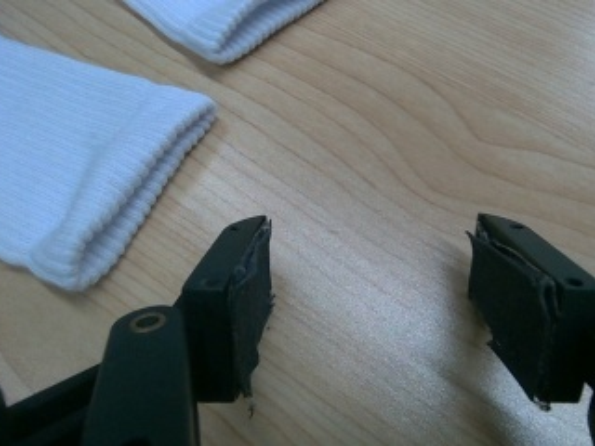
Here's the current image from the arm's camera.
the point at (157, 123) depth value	13 cm
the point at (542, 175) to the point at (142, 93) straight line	13 cm
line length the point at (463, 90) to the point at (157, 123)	10 cm
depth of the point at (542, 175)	12 cm
